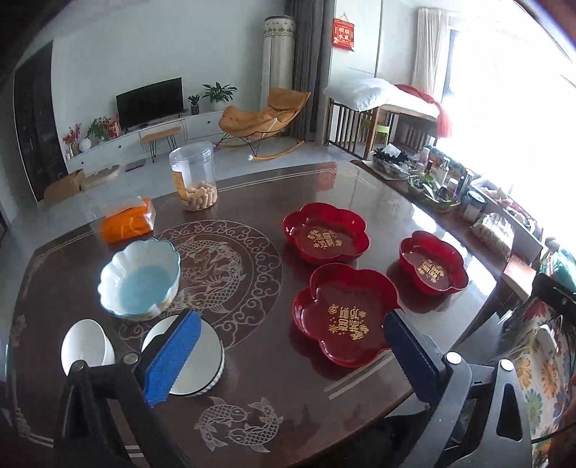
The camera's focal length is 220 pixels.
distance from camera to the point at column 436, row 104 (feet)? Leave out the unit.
5.8

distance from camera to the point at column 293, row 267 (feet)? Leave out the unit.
1.4

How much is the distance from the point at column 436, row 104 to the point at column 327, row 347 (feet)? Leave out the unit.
9.4

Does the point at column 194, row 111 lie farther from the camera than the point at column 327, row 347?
yes

